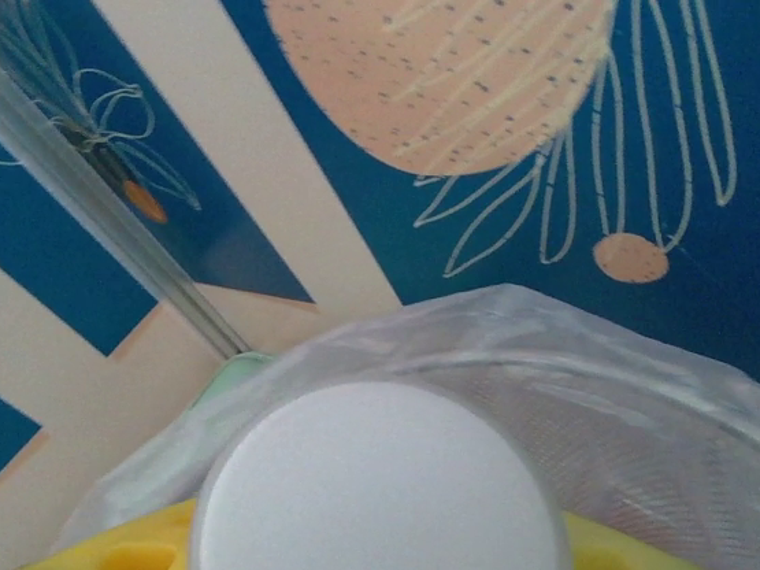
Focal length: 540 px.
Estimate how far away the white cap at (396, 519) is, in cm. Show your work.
True span ≈ 4.0 cm
Edge pixels: (195, 519), (560, 519)
Span in the image = 560 - 195 = 365 px
Depth = focal length * true span / span in the image = 540 * 4.0 / 365 = 5.9 cm
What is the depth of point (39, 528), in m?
0.653
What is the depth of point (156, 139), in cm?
46.0
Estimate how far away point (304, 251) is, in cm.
46.6
